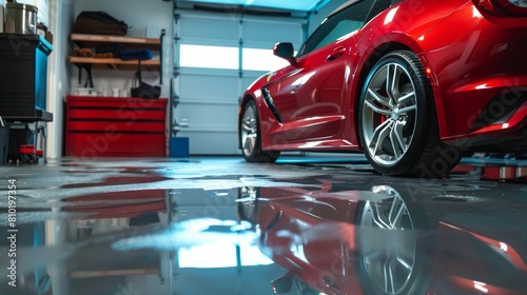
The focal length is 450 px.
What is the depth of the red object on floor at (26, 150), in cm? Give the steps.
Endpoints: (18, 150), (34, 150)
Actual span ≈ 13.4 cm
Span in the image = 34 − 18 = 16 px
Distance = focal length × actual span ÷ span in the image = 450 × 13.4 ÷ 16 = 376.9 cm
